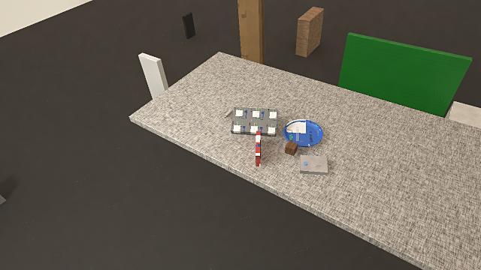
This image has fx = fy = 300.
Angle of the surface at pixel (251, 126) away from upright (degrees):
68
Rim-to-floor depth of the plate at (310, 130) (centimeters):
1.2
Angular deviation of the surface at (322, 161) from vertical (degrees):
89
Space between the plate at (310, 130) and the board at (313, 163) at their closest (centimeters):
3.9
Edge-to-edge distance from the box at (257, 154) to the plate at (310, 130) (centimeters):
8.3
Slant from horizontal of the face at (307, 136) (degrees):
0
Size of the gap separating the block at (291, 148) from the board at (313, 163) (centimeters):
2.1
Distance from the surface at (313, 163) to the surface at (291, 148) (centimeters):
8.3
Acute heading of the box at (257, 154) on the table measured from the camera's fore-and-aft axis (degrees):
7
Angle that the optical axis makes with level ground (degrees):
44
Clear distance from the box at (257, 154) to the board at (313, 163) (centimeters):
12.6
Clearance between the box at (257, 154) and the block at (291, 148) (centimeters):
8.1
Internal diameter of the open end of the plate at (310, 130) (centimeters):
12.9
